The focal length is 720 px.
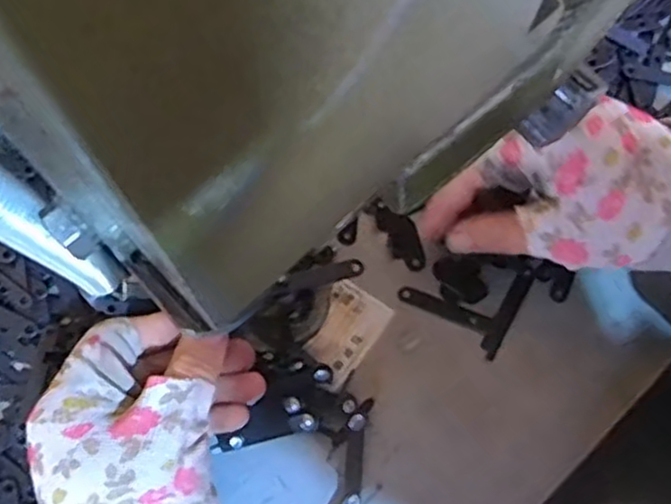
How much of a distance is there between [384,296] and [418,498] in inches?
3.91

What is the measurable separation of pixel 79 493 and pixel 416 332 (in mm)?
177

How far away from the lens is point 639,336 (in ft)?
1.213

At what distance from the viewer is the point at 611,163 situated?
28.2cm

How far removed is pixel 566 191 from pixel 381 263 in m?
0.114

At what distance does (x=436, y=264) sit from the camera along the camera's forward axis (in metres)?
0.376

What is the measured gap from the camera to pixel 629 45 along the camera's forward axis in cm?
40.9

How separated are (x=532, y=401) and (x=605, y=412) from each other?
0.115ft

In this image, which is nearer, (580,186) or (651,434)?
(580,186)

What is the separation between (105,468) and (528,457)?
0.197m

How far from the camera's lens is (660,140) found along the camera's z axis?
0.289 metres

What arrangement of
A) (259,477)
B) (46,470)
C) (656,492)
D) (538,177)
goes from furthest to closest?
(656,492) → (259,477) → (538,177) → (46,470)

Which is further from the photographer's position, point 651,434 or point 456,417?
point 651,434

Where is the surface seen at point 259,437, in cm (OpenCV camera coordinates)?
(-3.6, 8.7, 34.0)

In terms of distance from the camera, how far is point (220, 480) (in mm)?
343

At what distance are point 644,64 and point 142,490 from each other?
344mm

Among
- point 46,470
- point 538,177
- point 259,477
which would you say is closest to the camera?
point 46,470

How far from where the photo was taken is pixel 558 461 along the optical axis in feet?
1.132

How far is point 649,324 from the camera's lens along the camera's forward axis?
0.373 m

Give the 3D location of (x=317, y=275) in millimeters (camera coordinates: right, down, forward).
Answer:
(-8, 11, 333)

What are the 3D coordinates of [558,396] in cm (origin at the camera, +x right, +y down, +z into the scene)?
(11.0, 7.1, 35.5)

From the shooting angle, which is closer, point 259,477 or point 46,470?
point 46,470

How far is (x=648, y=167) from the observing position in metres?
0.282
